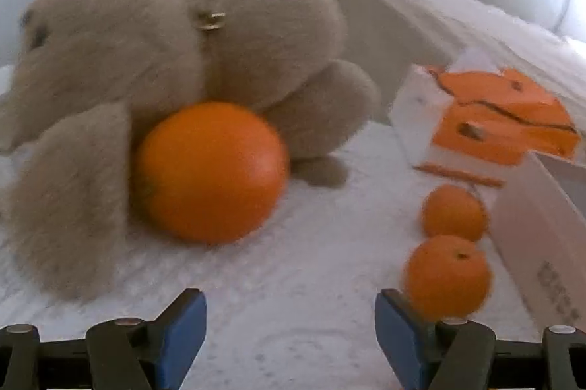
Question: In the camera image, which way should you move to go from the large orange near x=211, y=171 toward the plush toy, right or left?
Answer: left

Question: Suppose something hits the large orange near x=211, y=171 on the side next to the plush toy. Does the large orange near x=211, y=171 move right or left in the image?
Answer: right

